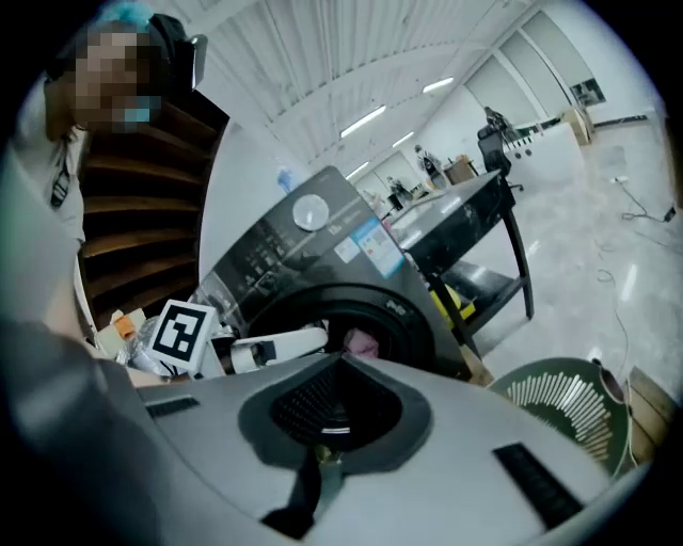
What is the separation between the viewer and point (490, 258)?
1.233m

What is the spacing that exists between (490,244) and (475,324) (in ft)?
4.437

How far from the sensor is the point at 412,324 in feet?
1.181

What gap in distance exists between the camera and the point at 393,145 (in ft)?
14.929

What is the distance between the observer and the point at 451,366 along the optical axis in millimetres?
416

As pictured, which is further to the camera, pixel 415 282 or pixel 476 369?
pixel 476 369

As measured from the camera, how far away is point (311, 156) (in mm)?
2956

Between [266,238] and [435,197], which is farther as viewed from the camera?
[435,197]

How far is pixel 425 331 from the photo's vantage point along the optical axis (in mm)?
367

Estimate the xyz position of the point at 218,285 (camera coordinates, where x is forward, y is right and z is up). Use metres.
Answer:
(0.278, -0.259, -0.022)

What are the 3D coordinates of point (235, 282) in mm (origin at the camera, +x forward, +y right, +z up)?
(281, -217, -15)

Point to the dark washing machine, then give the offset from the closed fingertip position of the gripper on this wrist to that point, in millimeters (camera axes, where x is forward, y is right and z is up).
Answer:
[321,251], offset (188, -37, 96)

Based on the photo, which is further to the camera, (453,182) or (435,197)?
(453,182)

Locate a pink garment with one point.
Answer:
[362,344]

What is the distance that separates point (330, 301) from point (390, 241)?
17.2 centimetres

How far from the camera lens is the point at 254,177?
1.259 meters

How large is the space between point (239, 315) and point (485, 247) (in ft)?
6.814

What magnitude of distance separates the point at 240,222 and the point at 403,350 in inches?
64.58

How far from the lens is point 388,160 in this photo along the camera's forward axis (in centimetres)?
471.7
